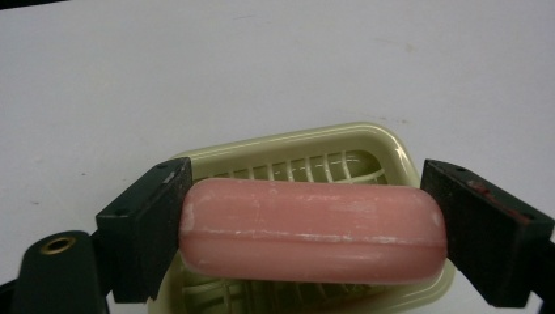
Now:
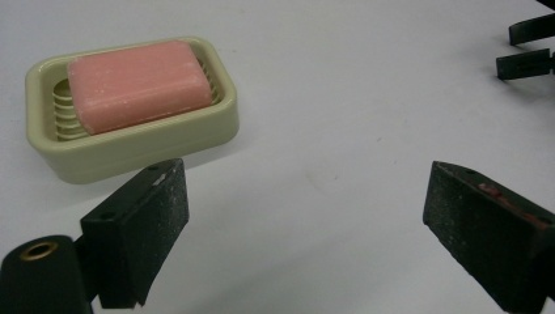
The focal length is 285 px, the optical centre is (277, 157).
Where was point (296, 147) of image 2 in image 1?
out of view
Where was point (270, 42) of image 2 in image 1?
[455, 107]
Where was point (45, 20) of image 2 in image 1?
[163, 55]
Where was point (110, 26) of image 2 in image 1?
[238, 68]
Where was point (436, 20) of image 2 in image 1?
out of view
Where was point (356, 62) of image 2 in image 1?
out of view
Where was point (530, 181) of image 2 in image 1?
out of view
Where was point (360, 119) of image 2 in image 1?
out of view
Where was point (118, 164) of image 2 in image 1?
out of view
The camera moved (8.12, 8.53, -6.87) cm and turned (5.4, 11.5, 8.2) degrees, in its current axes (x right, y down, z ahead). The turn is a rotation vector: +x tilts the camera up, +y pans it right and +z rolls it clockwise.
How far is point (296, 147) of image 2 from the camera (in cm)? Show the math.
Match in image 1: out of view, so can't triangulate
Depth by eye ≈ 21.3 cm
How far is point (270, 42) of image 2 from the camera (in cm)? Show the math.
Match in image 1: (455, 107)
Lens distortion: small
With the camera's turn undone = (455, 107) rotated by (-5.4, -11.5, -8.2) degrees = (376, 119)
Shift in x = 376 - 270 = 106 px
Pixels from centre = 376 - 277 = 99 px
Depth = (focal length · move right - pixels from centre · move ahead) / shift = (285 · 8.12 - 99 · (-6.87)) / 106 = (2314.2 - (-680.13)) / 106 = 2994.33 / 106 = 28.2 cm
